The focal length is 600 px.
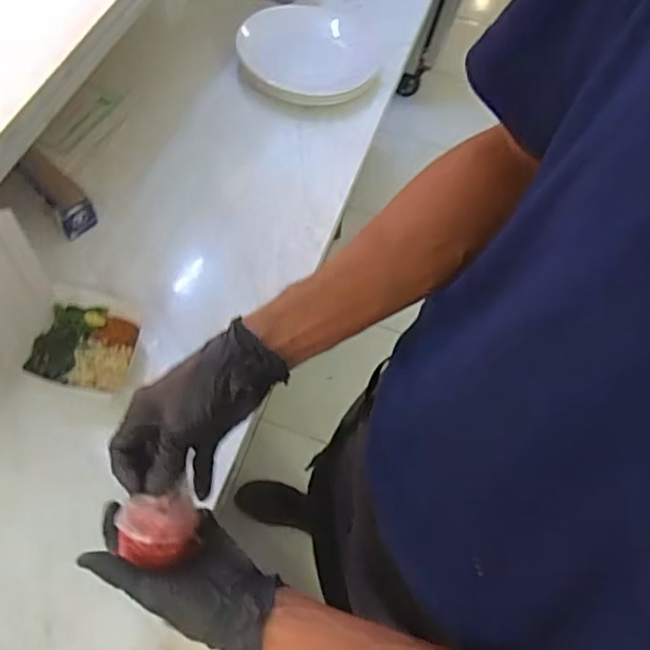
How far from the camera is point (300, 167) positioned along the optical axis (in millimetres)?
1061

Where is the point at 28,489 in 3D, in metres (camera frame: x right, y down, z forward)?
(-0.337, 0.188, 0.635)

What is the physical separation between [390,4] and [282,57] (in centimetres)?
32.2

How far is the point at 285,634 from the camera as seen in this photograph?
404 millimetres

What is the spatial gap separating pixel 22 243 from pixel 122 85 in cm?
42.8

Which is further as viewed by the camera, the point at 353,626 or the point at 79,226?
the point at 79,226

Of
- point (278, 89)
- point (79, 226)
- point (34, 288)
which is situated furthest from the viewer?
point (278, 89)

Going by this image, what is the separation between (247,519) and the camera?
145.5 cm

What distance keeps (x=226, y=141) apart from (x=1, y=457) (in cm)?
64.1

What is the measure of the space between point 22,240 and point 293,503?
92.9cm

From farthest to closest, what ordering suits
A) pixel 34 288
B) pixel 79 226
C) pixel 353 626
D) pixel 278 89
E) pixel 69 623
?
pixel 278 89 → pixel 79 226 → pixel 34 288 → pixel 69 623 → pixel 353 626

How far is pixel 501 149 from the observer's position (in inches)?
17.04

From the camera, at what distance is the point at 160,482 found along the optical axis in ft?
1.357

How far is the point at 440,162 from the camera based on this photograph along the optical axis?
0.438 metres

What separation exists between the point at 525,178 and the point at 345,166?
0.674 meters

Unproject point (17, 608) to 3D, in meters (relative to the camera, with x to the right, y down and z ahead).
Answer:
(-0.311, 0.288, 0.556)

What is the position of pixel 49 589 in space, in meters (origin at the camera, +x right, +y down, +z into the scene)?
(-0.283, 0.273, 0.571)

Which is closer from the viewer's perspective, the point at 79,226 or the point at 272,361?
the point at 272,361

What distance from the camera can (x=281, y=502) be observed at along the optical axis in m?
1.364

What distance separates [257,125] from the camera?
1053mm

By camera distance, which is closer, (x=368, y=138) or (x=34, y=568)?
(x=34, y=568)

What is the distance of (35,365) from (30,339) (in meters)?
0.053

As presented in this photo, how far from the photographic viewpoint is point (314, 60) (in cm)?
105.6
